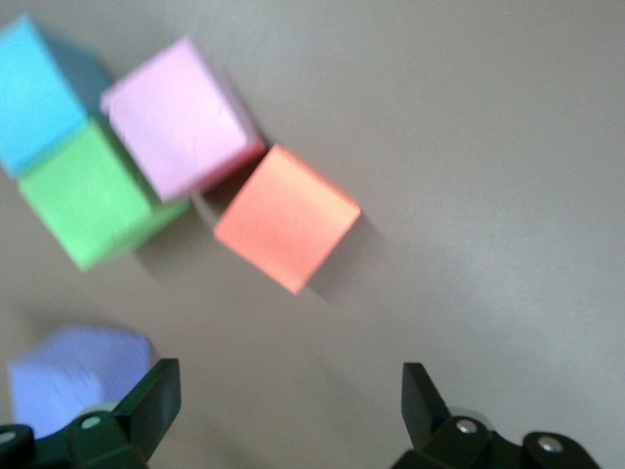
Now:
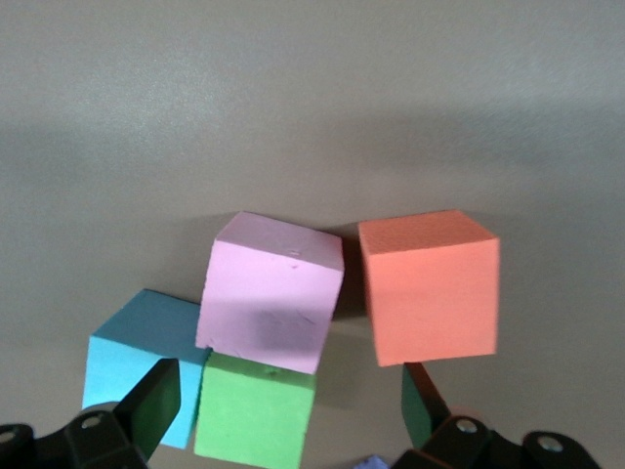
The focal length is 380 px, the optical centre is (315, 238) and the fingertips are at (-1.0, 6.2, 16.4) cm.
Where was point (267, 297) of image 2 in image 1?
[182, 115]
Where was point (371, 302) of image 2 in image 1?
[248, 182]
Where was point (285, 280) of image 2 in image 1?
[205, 117]
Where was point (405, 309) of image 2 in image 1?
[266, 203]
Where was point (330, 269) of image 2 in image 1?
[241, 134]
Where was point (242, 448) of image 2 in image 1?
[57, 210]
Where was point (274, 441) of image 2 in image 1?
[87, 227]
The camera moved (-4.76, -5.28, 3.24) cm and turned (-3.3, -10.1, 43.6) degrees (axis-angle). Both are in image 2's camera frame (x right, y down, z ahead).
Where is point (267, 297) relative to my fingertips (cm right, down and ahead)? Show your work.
Match in image 1: (182, 115)
Lens distortion: small
With the camera's turn undone = (182, 115) rotated by (3.3, 10.1, -43.6) degrees = (194, 198)
Disparity in y = 198 − 297 = -99 px
Pixels from centre = 198 − 238 = -40 px
Depth = (focal length × move down − pixels from centre × move ahead) / disparity = (380 × (-5.28) − (-40) × 3.24) / (-99) = (-2006.4 − (-129.6)) / (-99) = -1876.8 / (-99) = 19.0 cm
Right of the camera = (x − centre x) × depth / focal length = (267 − 315) × 19.0 / 380 = -2.4 cm
Down from the camera = (y − centre y) × depth / focal length = (297 − 238) × 19.0 / 380 = 3.0 cm
From the fingertips = (right, down, depth) − fingertips = (-2.4, 3.0, 19.0) − (-1.0, 6.2, 16.4) = (-1.4, -3.2, 2.6) cm
If I closed now, would that point be between the fingertips? no
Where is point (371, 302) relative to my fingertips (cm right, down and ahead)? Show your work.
Match in image 1: (248, 182)
Lens distortion: small
With the camera's turn undone = (248, 182) rotated by (3.3, 10.1, -43.6) degrees = (282, 200)
Disparity in y = 200 − 302 = -102 px
Pixels from centre = 200 − 238 = -38 px
Depth = (focal length × move down − pixels from centre × move ahead) / disparity = (380 × (-5.28) − (-38) × 3.24) / (-102) = (-2006.4 − (-123.12)) / (-102) = -1883.28 / (-102) = 18.5 cm
Right of the camera = (x − centre x) × depth / focal length = (371 − 315) × 18.5 / 380 = 2.7 cm
Down from the camera = (y − centre y) × depth / focal length = (302 − 238) × 18.5 / 380 = 3.1 cm
From the fingertips = (right, down, depth) − fingertips = (2.7, 3.1, 18.5) − (-1.0, 6.2, 16.4) = (3.7, -3.1, 2.1) cm
If I closed now, would that point be between the fingertips? no
